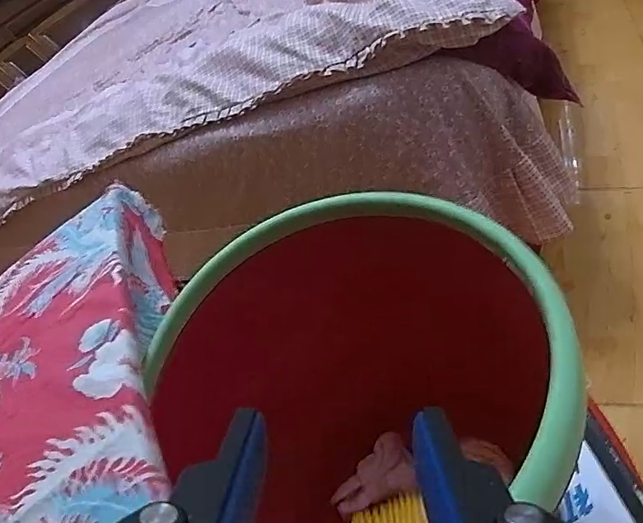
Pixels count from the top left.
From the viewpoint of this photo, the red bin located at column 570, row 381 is 7 inches away.
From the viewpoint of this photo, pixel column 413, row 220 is 11 inches away.
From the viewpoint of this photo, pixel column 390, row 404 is 16 inches away.
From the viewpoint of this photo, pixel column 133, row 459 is 8 inches away.
